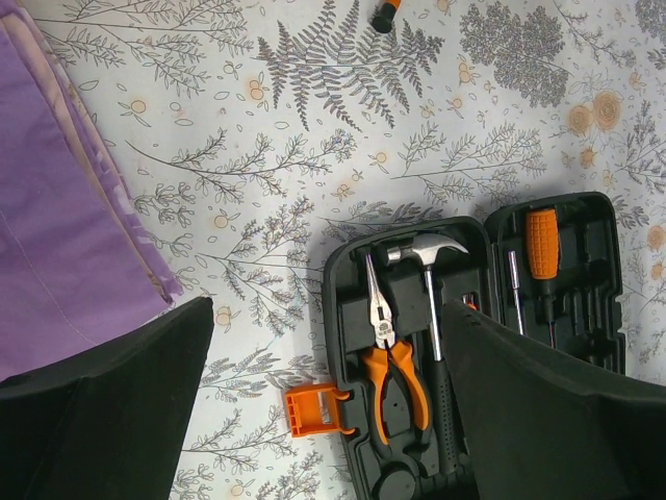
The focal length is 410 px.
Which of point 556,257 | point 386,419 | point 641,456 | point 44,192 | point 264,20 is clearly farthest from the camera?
point 556,257

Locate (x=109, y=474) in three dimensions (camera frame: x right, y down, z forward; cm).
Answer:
(-4.6, 4.4, 8.1)

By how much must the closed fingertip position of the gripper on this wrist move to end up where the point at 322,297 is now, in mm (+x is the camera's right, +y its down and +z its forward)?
(-6, 12, 150)

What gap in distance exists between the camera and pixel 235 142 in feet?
0.924

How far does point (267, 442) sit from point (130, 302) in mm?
154

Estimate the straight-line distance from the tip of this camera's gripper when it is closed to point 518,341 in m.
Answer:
0.069

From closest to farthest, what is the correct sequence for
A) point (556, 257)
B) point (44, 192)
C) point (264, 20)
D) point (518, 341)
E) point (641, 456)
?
point (641, 456), point (518, 341), point (44, 192), point (264, 20), point (556, 257)

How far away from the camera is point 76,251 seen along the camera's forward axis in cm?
22.8

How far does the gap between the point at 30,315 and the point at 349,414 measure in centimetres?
20.9

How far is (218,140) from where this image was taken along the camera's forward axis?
0.278 meters

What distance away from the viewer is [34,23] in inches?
8.92

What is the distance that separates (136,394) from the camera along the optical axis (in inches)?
3.62

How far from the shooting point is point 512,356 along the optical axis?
9.1 centimetres

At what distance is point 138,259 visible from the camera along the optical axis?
236 mm

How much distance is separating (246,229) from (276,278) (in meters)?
0.042

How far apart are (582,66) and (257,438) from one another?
451mm

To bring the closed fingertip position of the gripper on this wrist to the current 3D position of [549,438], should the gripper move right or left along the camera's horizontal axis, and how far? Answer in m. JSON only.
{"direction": "right", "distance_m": 0.044}

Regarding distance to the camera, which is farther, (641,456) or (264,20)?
(264,20)

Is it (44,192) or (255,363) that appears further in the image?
(255,363)

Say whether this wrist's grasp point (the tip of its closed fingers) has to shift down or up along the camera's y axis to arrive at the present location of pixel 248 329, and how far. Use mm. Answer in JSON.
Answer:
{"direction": "down", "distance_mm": 36}

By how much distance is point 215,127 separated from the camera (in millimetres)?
276

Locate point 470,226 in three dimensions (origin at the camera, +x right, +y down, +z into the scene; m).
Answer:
(0.108, -0.023, 0.321)

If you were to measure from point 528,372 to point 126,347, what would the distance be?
0.091 metres

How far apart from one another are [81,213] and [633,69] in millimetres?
523

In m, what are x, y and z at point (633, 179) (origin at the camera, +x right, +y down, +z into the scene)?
(0.322, -0.082, 0.433)

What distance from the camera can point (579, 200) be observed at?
378mm

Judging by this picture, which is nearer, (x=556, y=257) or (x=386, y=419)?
(x=386, y=419)
